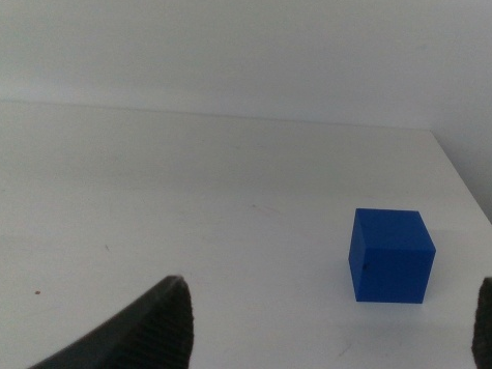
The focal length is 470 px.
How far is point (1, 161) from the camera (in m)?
0.484
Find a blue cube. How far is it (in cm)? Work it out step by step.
Pixel: (391, 254)
Opposite edges: (391, 301), (393, 210)
Apparent span = sqrt((393 - 391)^2 + (301 - 210)^2) = 91 px
Actual span: about 6.8 cm
Distance from the camera = focal length * actual span / apparent span = 470 * 6.8 / 91 = 35.1 cm
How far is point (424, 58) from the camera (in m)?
0.602
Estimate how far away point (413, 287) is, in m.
0.337
